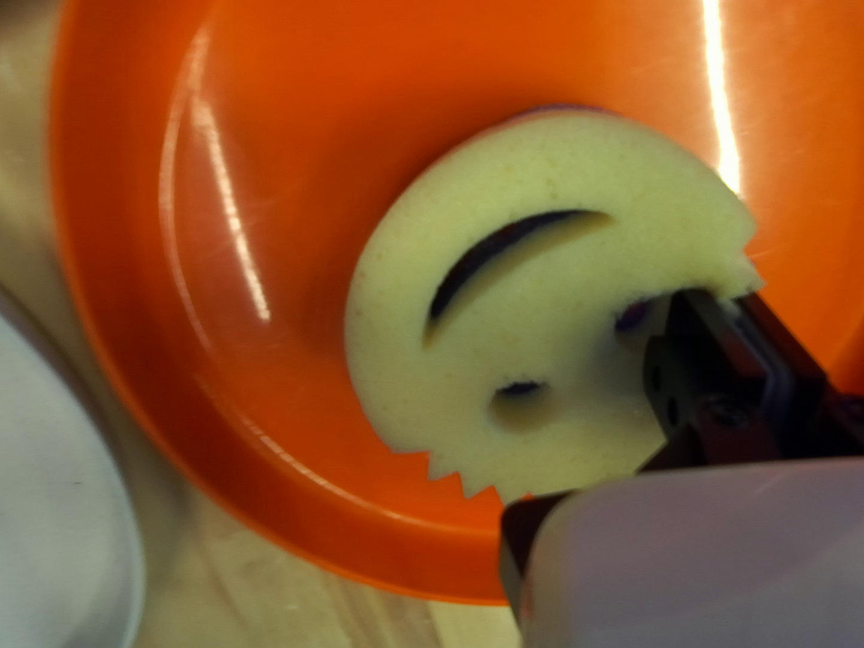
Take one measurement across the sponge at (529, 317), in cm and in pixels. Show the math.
Actual size: about 10.2 cm
Endpoints: (431, 477), (648, 128)
Size in the image = sqrt((648 - 431)^2 + (477 - 128)^2) = 411 px
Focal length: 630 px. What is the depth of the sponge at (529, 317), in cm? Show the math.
Depth = focal length * actual size / size in the image = 630 * 10.2 / 411 = 15.6 cm
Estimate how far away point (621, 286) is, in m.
0.147
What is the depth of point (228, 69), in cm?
15.7
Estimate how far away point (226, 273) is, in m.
0.178
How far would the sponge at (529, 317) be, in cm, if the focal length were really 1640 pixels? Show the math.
Depth = focal length * actual size / size in the image = 1640 * 10.2 / 411 = 40.7 cm
